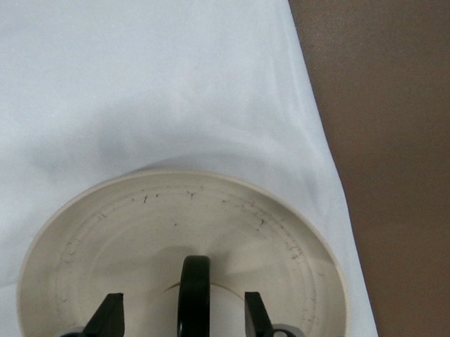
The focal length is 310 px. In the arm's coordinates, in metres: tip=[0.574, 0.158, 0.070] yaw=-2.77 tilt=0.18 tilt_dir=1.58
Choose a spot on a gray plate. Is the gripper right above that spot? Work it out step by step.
Gray plate: pixel (146, 222)
Where the gripper would land: (183, 305)
Offset right in the image ~ -0.032 m
Offset up in the image ~ 0.022 m
Image right, in the arm's axes = (cos(yaw), sin(yaw)) = (cos(-2.77), sin(-2.77)) = (-0.932, -0.363)
Image up, in the arm's axes = (-sin(yaw), cos(yaw)) = (0.363, -0.932)
Move = offset right * image right + offset up * image up = -0.032 * (-0.932, -0.363) + 0.022 * (0.363, -0.932) = (0.038, -0.009) m
New position = tip + move = (0.574, 0.158) + (0.038, -0.009) = (0.612, 0.149) m
Distance to move = sqrt(0.038**2 + (-0.009)**2) = 0.039 m
Lined up (within 0.02 m)? 0.039 >= 0.02, so no
